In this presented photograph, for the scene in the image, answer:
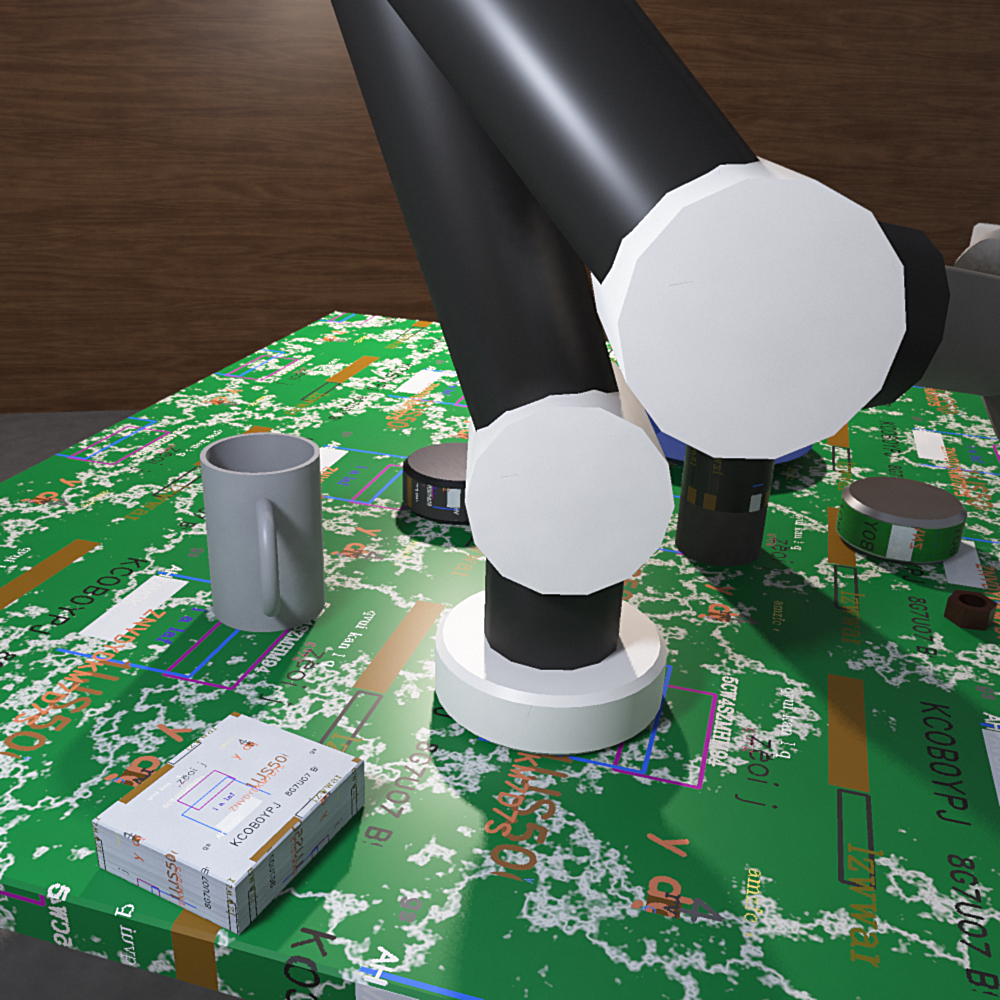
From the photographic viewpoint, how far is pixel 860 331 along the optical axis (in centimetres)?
33.5

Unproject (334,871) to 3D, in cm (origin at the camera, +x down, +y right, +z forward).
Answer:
(15.6, -6.9, 43.2)

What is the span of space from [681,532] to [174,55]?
2.715m

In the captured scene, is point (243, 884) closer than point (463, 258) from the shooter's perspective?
Yes

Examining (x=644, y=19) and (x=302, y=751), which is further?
(x=302, y=751)

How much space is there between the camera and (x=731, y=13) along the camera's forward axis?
10.326 feet

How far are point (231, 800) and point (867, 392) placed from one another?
0.979 feet

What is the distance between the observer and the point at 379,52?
40.6 centimetres

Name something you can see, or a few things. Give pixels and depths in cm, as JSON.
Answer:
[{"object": "nut", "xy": [970, 610], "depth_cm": 63.2}, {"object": "can", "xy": [901, 520], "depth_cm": 70.3}]

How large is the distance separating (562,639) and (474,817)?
0.096 meters

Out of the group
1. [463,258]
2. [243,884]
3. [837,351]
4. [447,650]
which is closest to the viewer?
[837,351]

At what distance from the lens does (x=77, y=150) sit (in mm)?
2928

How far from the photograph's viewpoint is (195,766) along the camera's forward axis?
0.451 meters

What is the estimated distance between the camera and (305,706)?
538 millimetres

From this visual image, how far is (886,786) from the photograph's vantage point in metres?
0.496

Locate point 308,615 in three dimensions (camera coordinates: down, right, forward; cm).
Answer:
(6.9, -11.4, 61.5)

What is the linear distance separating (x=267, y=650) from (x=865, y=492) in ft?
1.426

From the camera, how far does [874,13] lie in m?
3.237
